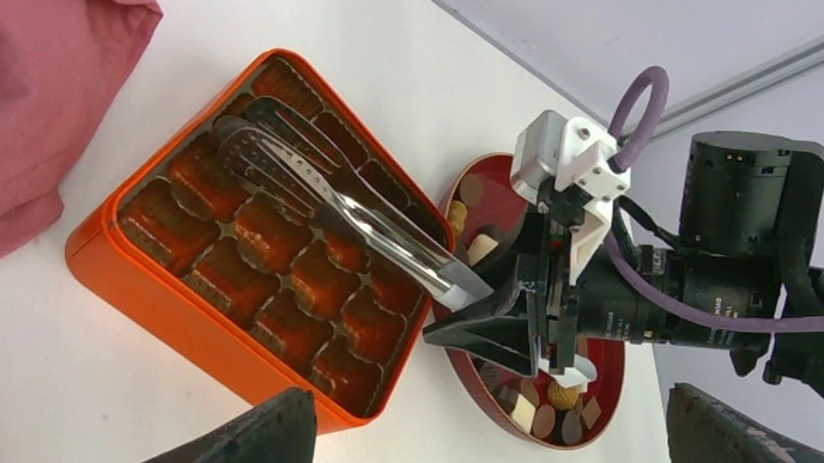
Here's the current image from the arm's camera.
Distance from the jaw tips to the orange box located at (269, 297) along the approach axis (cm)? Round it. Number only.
16

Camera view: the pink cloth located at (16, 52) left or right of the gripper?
left

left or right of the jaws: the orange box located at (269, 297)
left

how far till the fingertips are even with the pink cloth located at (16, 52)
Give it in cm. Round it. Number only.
19

